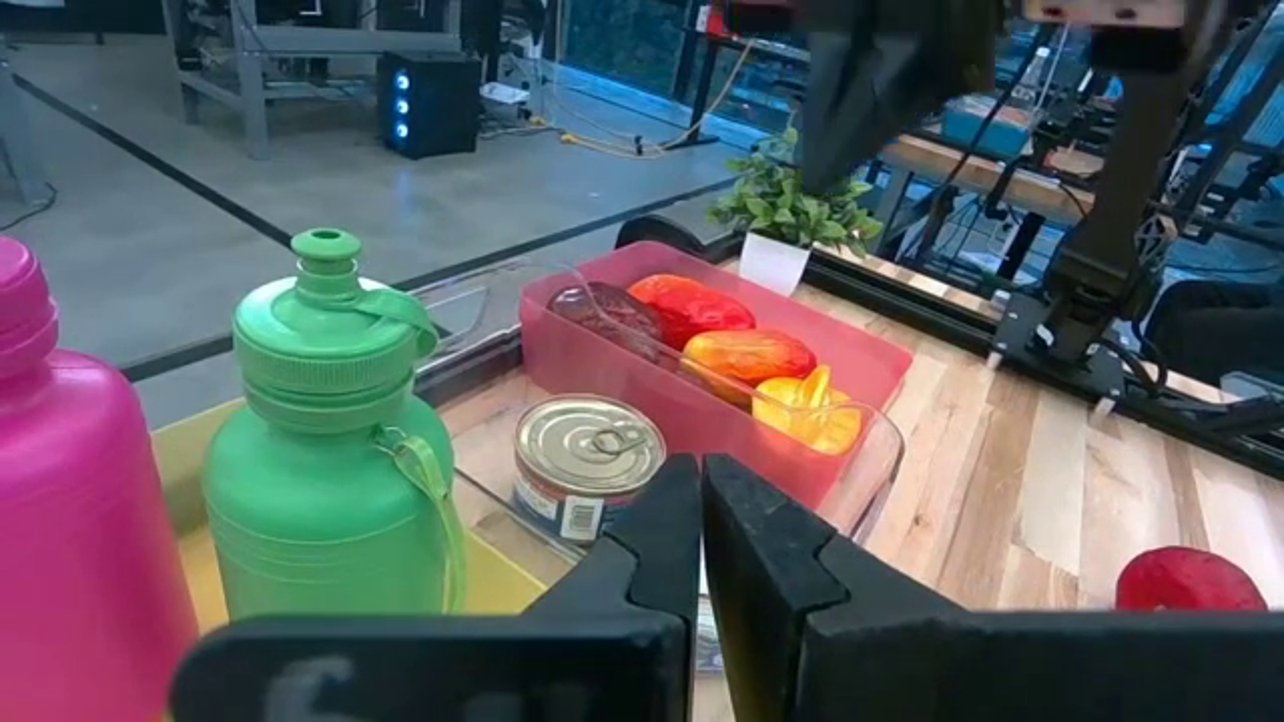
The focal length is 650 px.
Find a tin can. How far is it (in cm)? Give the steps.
Pixel: (590, 444)
Endpoints: (529, 514), (623, 404)
Span in pixels = √((623 − 529)² + (514 − 404)²) = 145 px
Actual span ≈ 8.7 cm
Depth = focal length × actual span / span in pixels = 650 × 8.7 / 145 = 39.0 cm
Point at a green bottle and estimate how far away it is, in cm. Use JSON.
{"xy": [336, 530], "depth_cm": 18.3}
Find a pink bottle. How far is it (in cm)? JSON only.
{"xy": [95, 602], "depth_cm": 20.5}
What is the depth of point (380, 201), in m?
3.00
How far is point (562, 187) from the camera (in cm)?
371.0
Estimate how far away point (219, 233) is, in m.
2.43
